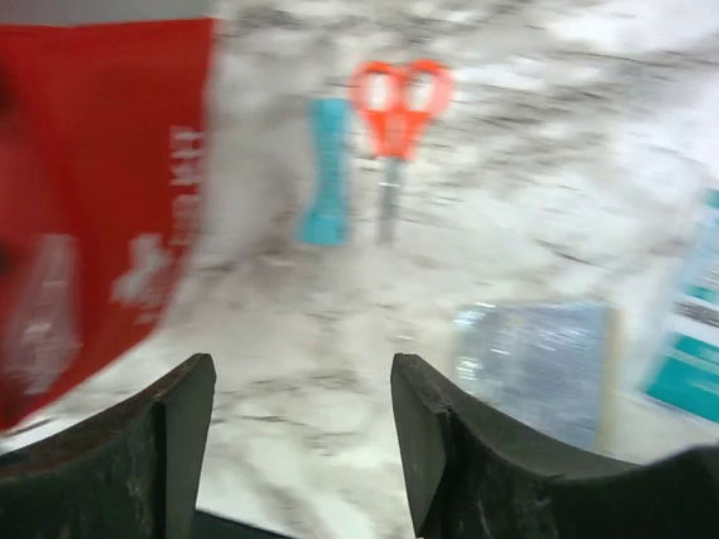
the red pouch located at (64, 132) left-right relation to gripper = left
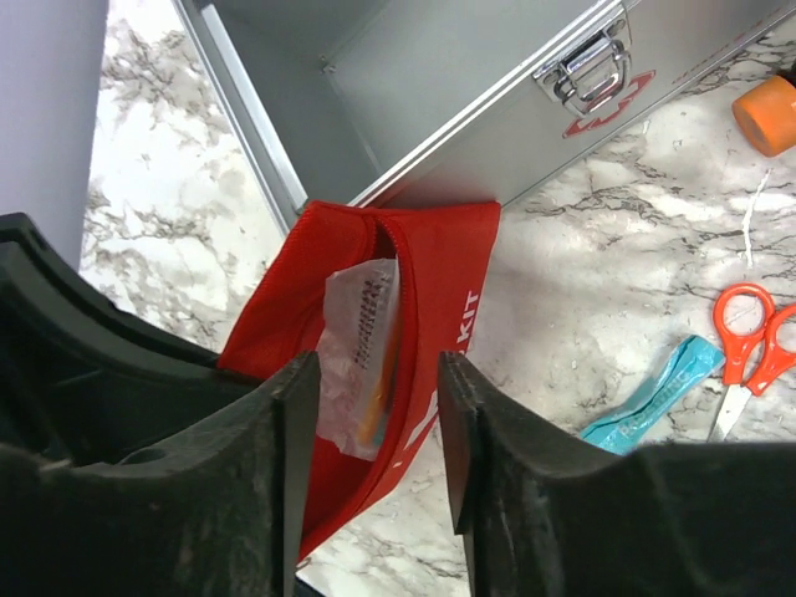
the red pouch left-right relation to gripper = right
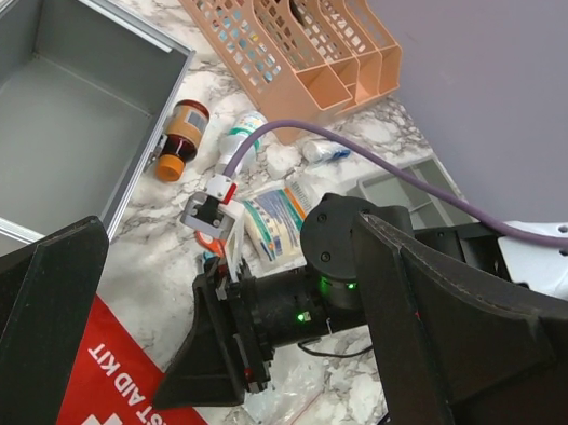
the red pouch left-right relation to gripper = left
